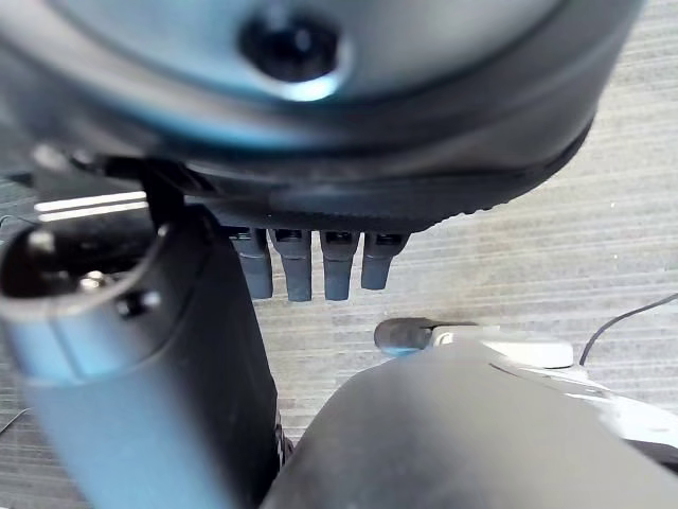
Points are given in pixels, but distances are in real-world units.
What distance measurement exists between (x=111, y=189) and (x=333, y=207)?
39mm

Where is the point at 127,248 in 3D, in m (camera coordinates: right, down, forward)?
(-0.032, -0.003, 0.049)

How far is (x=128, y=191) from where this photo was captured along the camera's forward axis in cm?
4.7

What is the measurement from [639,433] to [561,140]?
0.747 ft

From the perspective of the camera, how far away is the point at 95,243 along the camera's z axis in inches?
1.86

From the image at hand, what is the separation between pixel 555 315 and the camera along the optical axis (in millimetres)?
584

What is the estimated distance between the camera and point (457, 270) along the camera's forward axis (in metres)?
0.62

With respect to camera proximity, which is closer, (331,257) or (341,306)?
(331,257)

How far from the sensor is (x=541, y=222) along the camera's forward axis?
1.938 feet

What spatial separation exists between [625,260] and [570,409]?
619mm

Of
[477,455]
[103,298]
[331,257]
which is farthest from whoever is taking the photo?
[331,257]

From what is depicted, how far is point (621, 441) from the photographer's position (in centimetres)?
9.9

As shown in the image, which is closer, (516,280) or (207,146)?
(207,146)

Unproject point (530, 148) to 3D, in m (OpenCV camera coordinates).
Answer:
(0.038, -0.023, 0.062)

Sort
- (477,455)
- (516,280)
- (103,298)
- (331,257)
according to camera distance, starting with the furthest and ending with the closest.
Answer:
(516,280) → (331,257) → (477,455) → (103,298)

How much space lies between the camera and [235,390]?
56mm

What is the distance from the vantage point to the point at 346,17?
0.04 meters

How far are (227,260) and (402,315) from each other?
620 mm

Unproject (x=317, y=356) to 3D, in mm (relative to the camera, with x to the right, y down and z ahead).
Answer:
(-45, 200, 702)

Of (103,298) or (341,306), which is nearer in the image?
(103,298)

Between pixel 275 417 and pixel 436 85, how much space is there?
74 millimetres

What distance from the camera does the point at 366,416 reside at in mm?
96

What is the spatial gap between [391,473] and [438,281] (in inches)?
23.31
